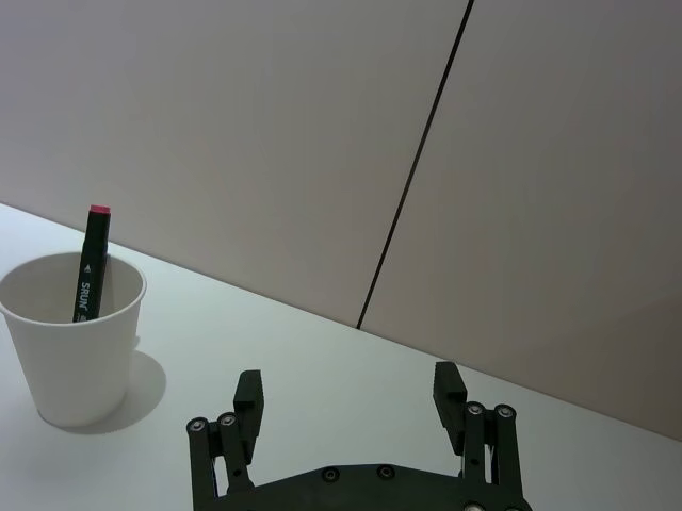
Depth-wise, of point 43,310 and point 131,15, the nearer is point 43,310.
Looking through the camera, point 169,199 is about 553 mm away.
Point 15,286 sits 312 mm from the camera.
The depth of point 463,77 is 426 mm.
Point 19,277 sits 315 mm from the camera.
